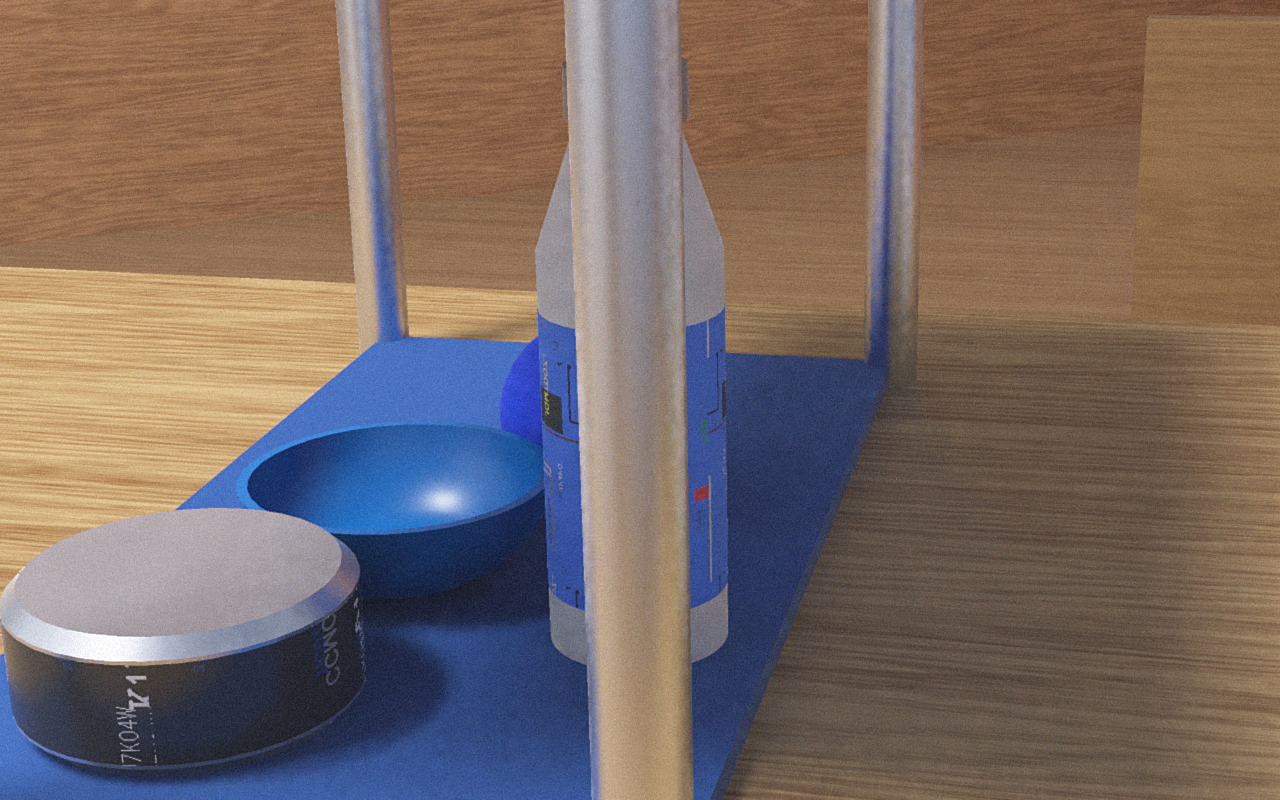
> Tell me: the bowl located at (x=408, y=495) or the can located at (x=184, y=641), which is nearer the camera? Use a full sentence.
Depth-wise, of the bowl located at (x=408, y=495) and the can located at (x=184, y=641), the nearer is the can.
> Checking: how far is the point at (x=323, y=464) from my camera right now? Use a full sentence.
Measured from the camera, the point at (x=323, y=464) is 601 mm away.
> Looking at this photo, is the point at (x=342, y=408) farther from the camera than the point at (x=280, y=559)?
yes
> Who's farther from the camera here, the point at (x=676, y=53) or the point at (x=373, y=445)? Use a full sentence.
Looking at the point at (x=676, y=53) and the point at (x=373, y=445), the one further back is the point at (x=373, y=445).
